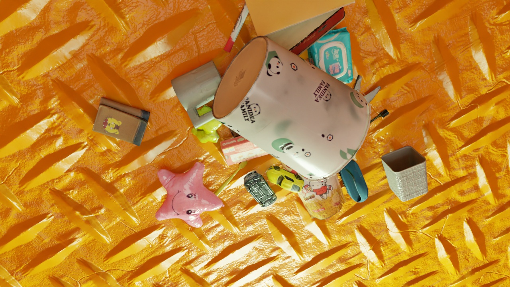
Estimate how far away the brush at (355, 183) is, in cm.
98.9
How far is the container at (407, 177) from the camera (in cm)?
99.5
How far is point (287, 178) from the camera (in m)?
0.941
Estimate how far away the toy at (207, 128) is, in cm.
87.5
